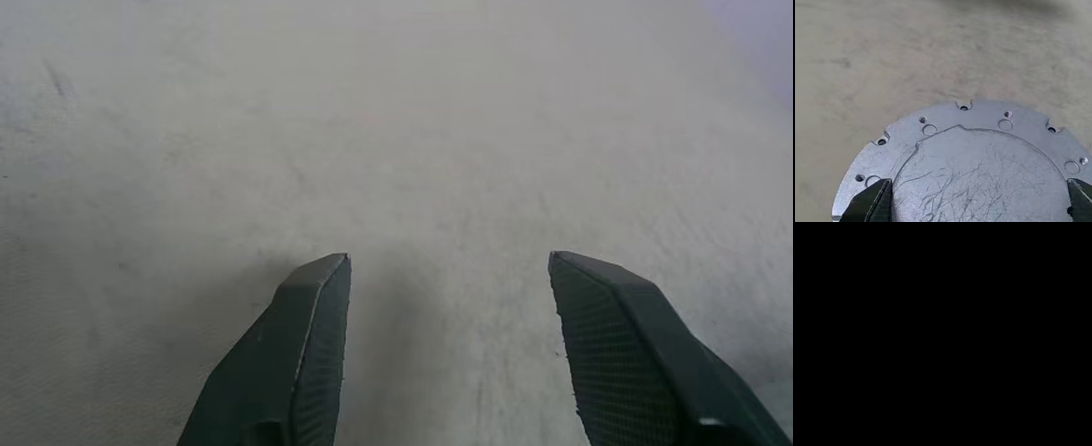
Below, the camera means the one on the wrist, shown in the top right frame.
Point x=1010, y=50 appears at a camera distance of 7.6 inches.
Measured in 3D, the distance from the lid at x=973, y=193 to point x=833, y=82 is 3.9 inches.
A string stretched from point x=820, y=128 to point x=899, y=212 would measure 2.8 inches.
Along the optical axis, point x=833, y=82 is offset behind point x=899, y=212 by 2.8 inches.
